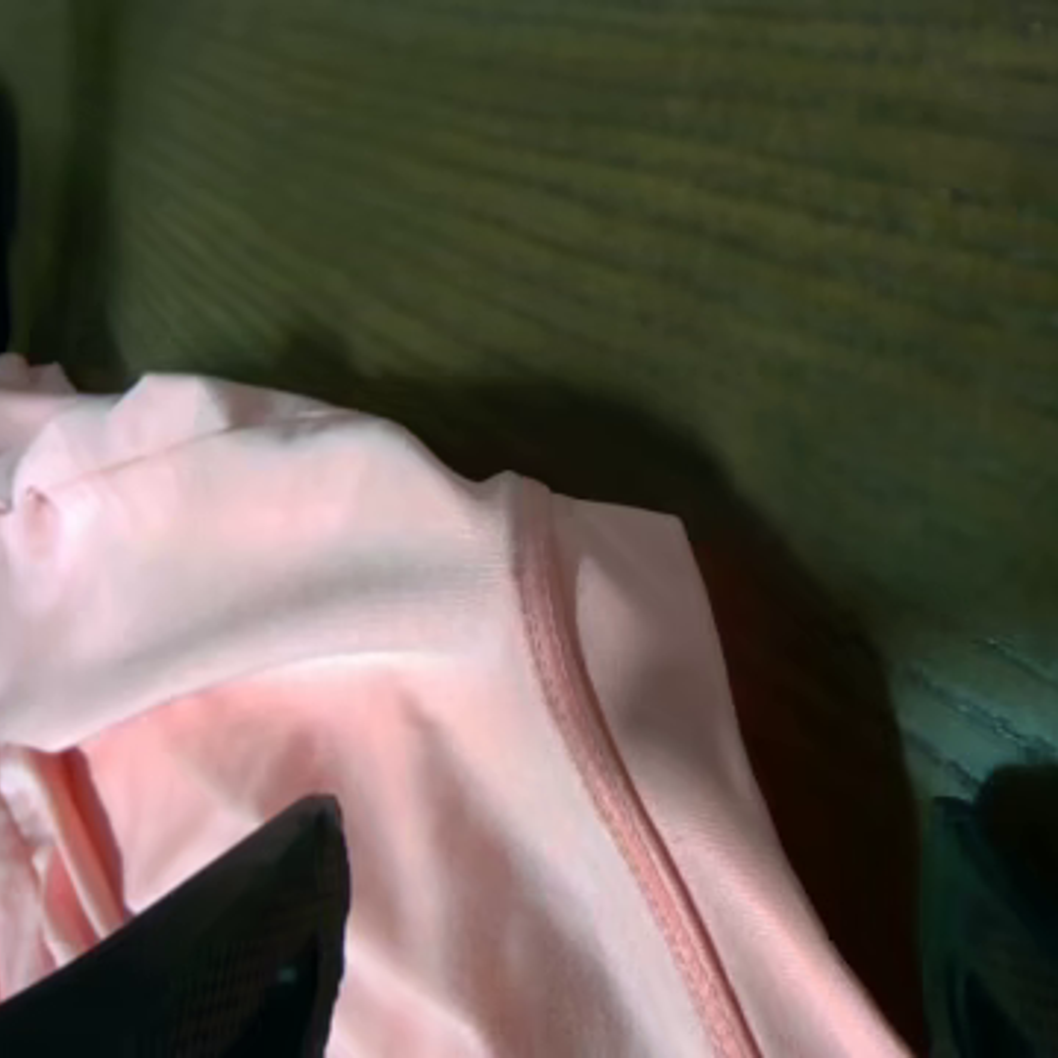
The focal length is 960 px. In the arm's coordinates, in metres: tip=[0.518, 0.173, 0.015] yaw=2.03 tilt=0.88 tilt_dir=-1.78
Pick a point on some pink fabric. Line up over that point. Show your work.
Pink fabric: pixel (233, 618)
Where the gripper would land: (716, 849)
Gap right in the image: about -0.112 m
Gap up in the image: about 0.023 m
Image right, in the arm's axes = (cos(yaw), sin(yaw)) = (cos(2.03), sin(2.03)) = (-0.443, 0.896)
Image up, in the arm's axes = (-sin(yaw), cos(yaw)) = (-0.896, -0.443)
Move = gap right * image right + gap up * image up = -0.112 * (-0.443, 0.896) + 0.023 * (-0.896, -0.443) = (0.029, -0.111) m
Target = tip + move = (0.518, 0.173) + (0.029, -0.111) = (0.547, 0.062) m
Length of the move = sqrt(0.029^2 + (-0.111)^2) = 0.115 m
Lined up before moving (within 0.02 m)? 0.115 >= 0.02, so no
